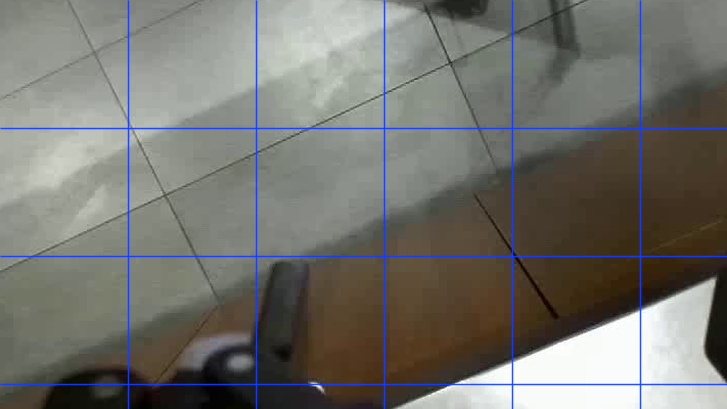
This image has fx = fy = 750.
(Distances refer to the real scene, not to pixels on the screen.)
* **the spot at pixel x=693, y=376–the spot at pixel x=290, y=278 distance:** 1.5 ft
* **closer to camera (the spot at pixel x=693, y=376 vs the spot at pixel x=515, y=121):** The spot at pixel x=693, y=376
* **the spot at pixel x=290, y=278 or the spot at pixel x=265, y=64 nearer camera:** The spot at pixel x=290, y=278
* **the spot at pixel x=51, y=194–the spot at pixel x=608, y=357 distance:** 4.3 ft
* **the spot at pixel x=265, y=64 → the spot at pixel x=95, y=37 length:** 1.1 ft
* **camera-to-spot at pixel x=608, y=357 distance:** 1.7 ft
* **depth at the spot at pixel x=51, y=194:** 5.1 ft
